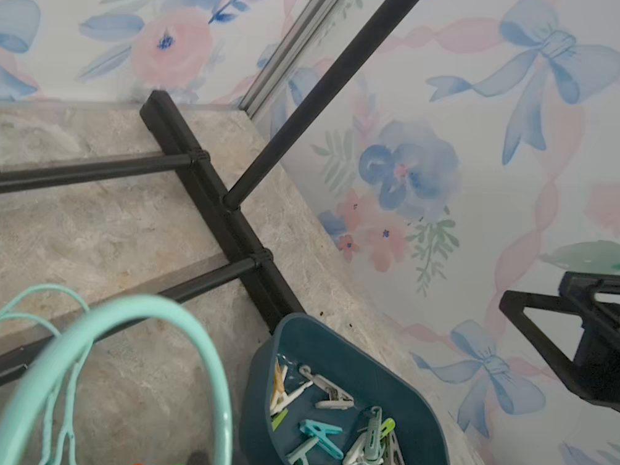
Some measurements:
Operator: Estimate how far from the lens the surface at <507, 81> is.
Robot: 626 mm
Operator: Estimate how far from the lens the surface at <507, 21> is.
Robot: 613 mm
Operator: Estimate how far from the lens the surface at <385, 82> is.
Robot: 701 mm
Operator: Estimate how far from the lens the surface at <593, 315> is.
Robot: 277 mm
Operator: Estimate how far from the lens the surface at <131, 375> is.
Robot: 356 mm
Operator: Estimate how far from the lens the surface at <380, 372> is.
Robot: 516 mm
Operator: Find the distance between the surface at <49, 53> and the camera.
Robot: 433 mm
